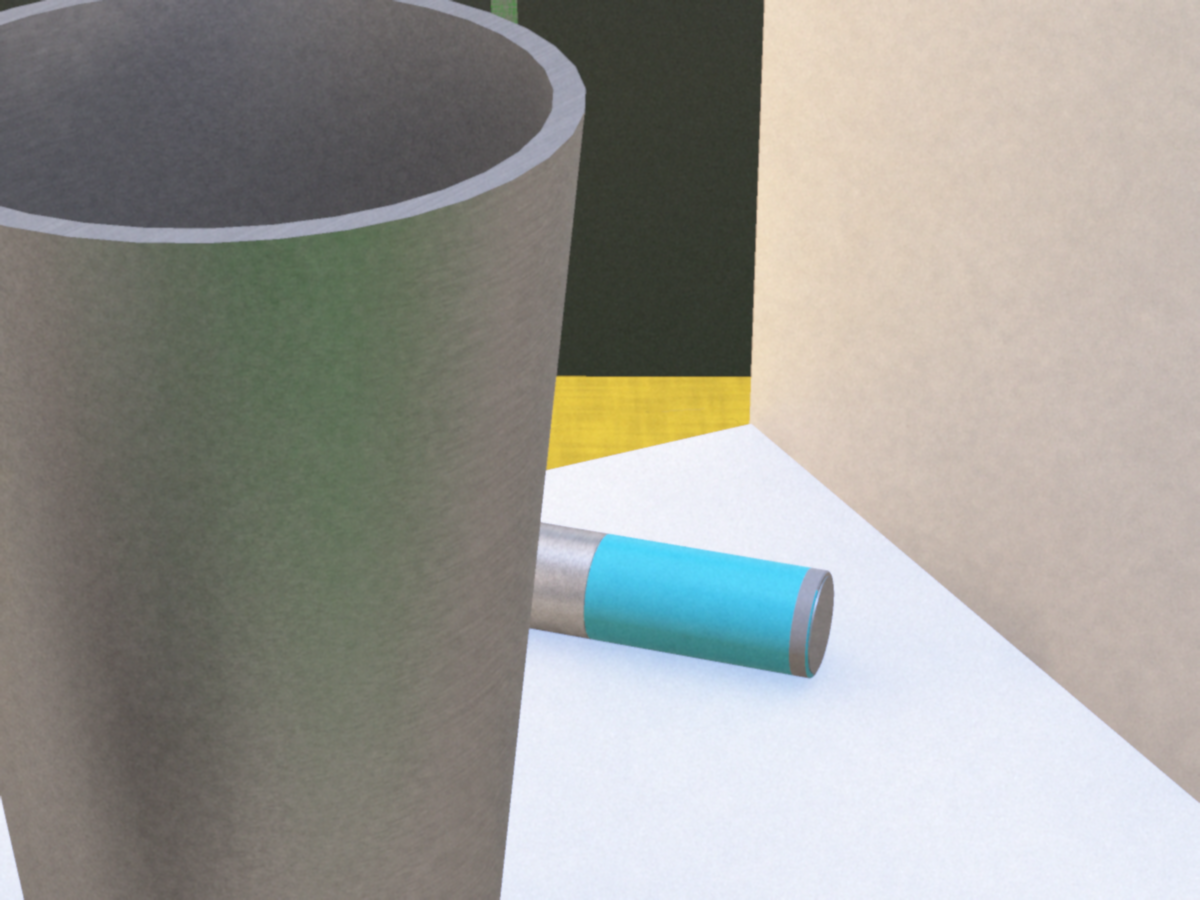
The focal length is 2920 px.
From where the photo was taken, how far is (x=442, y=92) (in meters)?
0.295

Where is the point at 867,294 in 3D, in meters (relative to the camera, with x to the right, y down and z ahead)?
(0.037, -0.022, 0.405)

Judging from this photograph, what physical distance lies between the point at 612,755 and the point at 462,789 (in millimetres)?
80

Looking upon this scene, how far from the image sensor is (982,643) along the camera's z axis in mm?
389

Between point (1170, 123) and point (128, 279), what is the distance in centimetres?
14.0

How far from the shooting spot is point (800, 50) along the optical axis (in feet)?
1.338

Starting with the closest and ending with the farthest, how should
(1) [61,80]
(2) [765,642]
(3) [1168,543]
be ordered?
1. (1) [61,80]
2. (3) [1168,543]
3. (2) [765,642]

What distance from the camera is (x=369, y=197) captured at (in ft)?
0.996

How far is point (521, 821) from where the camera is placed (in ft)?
1.155

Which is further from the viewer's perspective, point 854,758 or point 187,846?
point 854,758

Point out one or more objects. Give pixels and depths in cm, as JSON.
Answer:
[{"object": "battery", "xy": [682, 600], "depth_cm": 37.7}]

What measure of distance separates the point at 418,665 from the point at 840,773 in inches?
4.03

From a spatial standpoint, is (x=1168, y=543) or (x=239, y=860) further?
(x=1168, y=543)

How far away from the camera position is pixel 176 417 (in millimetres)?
250

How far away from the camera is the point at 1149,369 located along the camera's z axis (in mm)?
347

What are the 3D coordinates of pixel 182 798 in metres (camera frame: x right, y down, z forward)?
(-0.039, 0.033, 0.274)

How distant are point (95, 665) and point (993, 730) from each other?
14.2cm

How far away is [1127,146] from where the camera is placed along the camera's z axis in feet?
1.122
